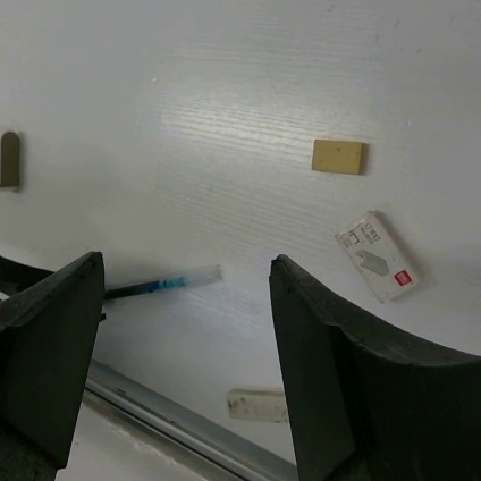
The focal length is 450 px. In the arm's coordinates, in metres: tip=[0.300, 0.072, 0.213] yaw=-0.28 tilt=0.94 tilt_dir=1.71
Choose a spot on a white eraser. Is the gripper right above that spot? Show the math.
White eraser: at (365, 241)
Going straight down, the gripper lands at: (332, 224)
Error right in the image ≈ 0.026 m
Error up in the image ≈ -0.009 m
Image right, in the arm's axes = (cos(yaw), sin(yaw)) = (cos(-0.28), sin(-0.28)) = (0.961, -0.276)
Image up, in the arm's axes = (-sin(yaw), cos(yaw)) = (0.276, 0.961)
Move = error right × image right + error up × image up = 0.026 × (0.961, -0.276) + (-0.009) × (0.276, 0.961) = (0.023, -0.016) m
New position = tip + move = (0.300, 0.072) + (0.023, -0.016) = (0.323, 0.056) m
Distance to move = √(0.023² + (-0.016)²) = 0.028 m
Lined up (within 0.02 m)? 0.028 ≥ 0.02, so no
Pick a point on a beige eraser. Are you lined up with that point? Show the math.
Beige eraser: at (335, 155)
Going straight down, the gripper lands at: (332, 224)
Error right in the image ≈ 0.005 m
Error up in the image ≈ 0.048 m
Image right, in the arm's axes = (cos(yaw), sin(yaw)) = (cos(-0.28), sin(-0.28)) = (0.961, -0.276)
Image up, in the arm's axes = (-sin(yaw), cos(yaw)) = (0.276, 0.961)
Move = error right × image right + error up × image up = 0.005 × (0.961, -0.276) + 0.048 × (0.276, 0.961) = (0.018, 0.045) m
New position = tip + move = (0.300, 0.072) + (0.018, 0.045) = (0.318, 0.117) m
Distance to move = √(0.018² + 0.045²) = 0.048 m
Lined up (within 0.02 m)? 0.048 ≥ 0.02, so no
